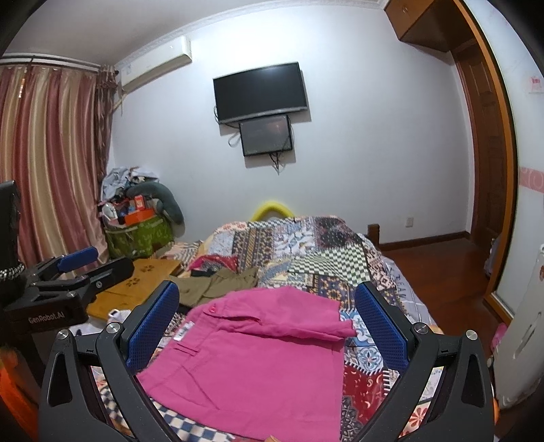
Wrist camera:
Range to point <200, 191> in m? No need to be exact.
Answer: Approximately 1.8 metres.
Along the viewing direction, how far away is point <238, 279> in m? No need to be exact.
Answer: About 0.7 metres from the camera.
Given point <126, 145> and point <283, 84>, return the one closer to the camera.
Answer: That would be point <283, 84>.
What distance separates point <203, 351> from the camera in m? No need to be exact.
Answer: Close to 0.3 metres.
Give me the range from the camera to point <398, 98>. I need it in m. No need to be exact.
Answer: Roughly 1.3 metres.
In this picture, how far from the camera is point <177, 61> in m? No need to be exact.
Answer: Its depth is about 1.4 metres.
